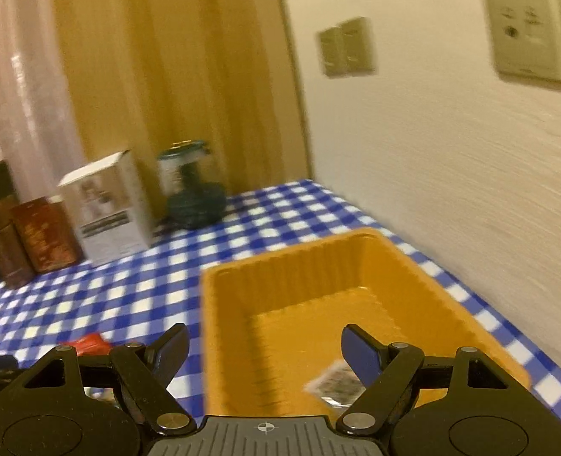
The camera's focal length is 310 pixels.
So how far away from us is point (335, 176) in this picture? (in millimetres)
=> 657 mm
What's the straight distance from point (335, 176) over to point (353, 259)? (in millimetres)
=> 322 mm
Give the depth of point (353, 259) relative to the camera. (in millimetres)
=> 372 mm
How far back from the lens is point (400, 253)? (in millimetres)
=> 318 mm
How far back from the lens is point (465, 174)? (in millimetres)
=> 309 mm
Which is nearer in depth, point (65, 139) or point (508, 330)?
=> point (508, 330)
